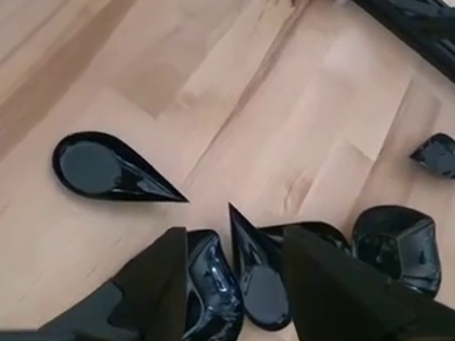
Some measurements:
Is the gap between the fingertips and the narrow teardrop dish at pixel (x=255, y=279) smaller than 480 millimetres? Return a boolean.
true

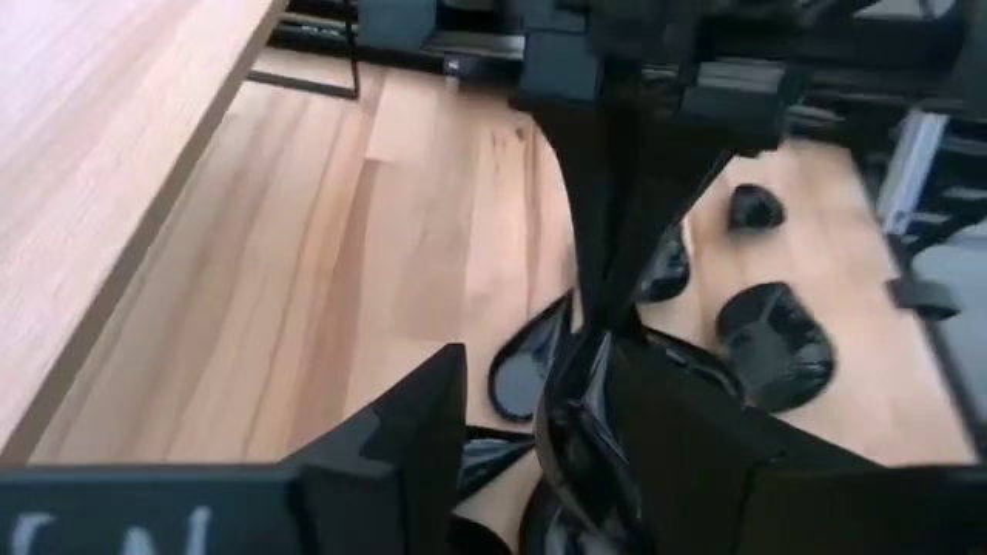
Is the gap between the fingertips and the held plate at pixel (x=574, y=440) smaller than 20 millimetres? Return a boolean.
false

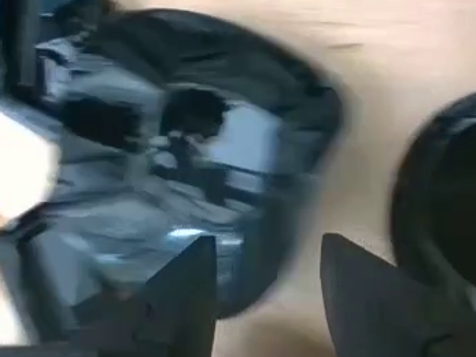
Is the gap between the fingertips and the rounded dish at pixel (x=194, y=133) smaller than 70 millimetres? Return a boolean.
true

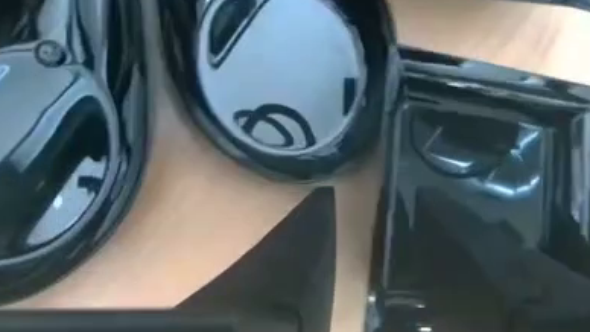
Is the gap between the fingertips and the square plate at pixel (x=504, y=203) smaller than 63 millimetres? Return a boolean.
true

